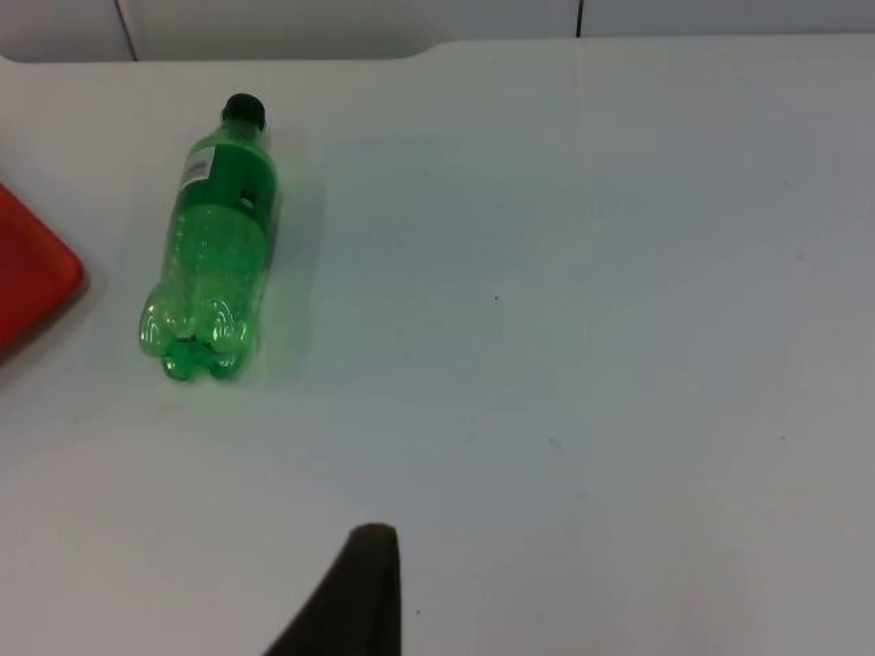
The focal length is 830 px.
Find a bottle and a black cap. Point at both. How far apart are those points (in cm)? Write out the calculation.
Bottle: at (198, 324), depth ≈ 46.6 cm
Black cap: at (241, 108), depth ≈ 59.9 cm
Gap in the image plane ≈ 15.9 cm
Depth gap = 59.9 - 46.6 = 13.3 cm
Straight-line distance = sqrt(gap in the image plane^2 + depth gap^2) = sqrt(15.9^2 + 13.3^2) = 20.7 cm
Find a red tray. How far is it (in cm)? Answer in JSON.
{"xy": [41, 272], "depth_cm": 55.1}
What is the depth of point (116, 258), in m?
0.565
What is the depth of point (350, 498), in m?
0.441
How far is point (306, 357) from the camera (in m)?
0.504
